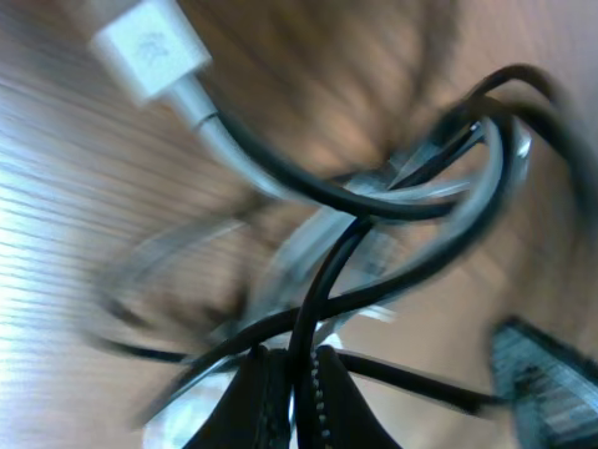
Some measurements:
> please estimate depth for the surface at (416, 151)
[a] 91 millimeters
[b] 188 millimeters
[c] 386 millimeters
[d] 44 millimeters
[b]
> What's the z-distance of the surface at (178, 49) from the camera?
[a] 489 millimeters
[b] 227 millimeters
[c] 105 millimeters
[c]
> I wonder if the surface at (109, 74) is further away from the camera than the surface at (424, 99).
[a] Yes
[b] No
[b]
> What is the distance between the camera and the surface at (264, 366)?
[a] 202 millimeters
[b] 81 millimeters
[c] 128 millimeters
[b]
